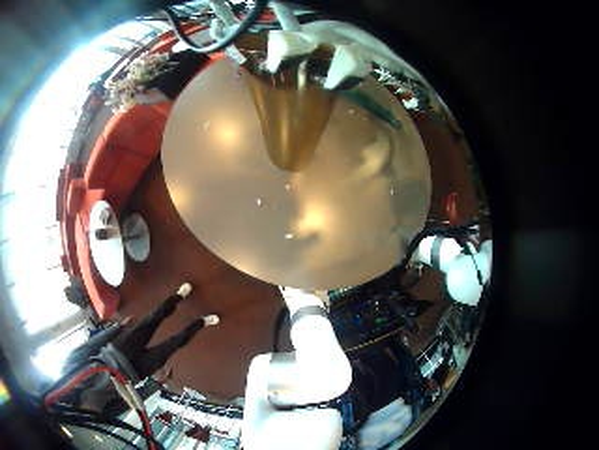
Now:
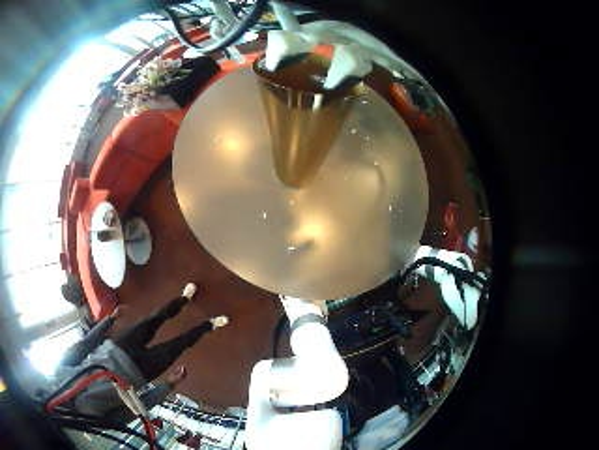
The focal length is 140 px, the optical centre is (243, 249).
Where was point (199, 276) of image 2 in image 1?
[198, 270]
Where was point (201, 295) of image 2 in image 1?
[201, 289]
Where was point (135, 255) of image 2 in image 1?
[135, 253]
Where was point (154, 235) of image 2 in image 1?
[152, 231]
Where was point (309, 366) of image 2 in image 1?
[310, 360]
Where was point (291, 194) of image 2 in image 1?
[287, 179]
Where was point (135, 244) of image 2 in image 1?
[134, 241]
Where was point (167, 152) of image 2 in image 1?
[159, 145]
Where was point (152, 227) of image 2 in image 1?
[150, 223]
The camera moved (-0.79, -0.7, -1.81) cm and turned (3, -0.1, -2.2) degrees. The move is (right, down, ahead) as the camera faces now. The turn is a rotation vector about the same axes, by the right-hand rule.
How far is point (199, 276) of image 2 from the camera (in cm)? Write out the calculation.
In image 1: (198, 270)
Lens distortion: small
Without the rotation = (198, 270) rotated by (-3, 0.1, 2.2) degrees = (197, 276)
Parallax in x = 197 − 199 = -2 px, too small to triangulate
Depth ≈ 138.2 cm
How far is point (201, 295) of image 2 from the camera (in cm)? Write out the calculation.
In image 1: (201, 289)
Lens distortion: small
Without the rotation = (201, 289) rotated by (-3, 0.1, 2.2) degrees = (199, 295)
Parallax in x = 199 − 201 = -2 px, too small to triangulate
Depth ≈ 140.4 cm
